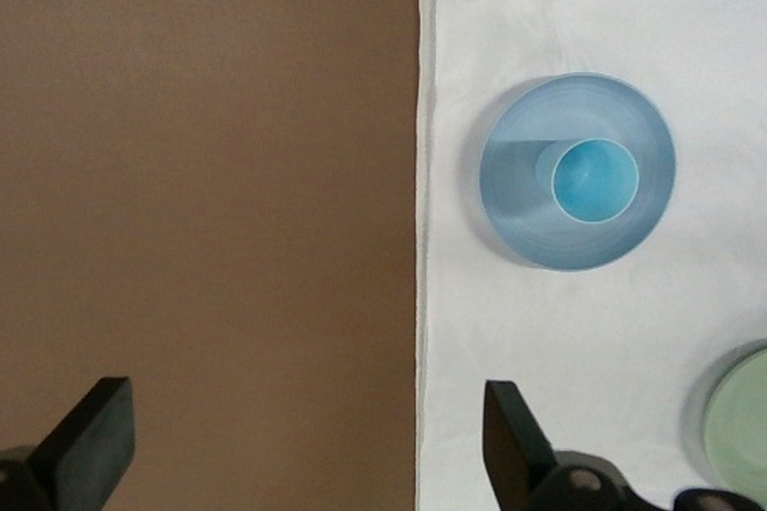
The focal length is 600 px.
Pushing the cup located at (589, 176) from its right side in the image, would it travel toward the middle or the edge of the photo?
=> The middle
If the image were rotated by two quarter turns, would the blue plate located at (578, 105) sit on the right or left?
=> Left
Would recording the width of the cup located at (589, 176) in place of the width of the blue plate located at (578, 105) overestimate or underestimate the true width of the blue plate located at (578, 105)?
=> Underestimate
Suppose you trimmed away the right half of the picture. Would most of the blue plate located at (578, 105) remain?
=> No
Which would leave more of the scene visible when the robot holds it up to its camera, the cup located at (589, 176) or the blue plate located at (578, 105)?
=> The cup
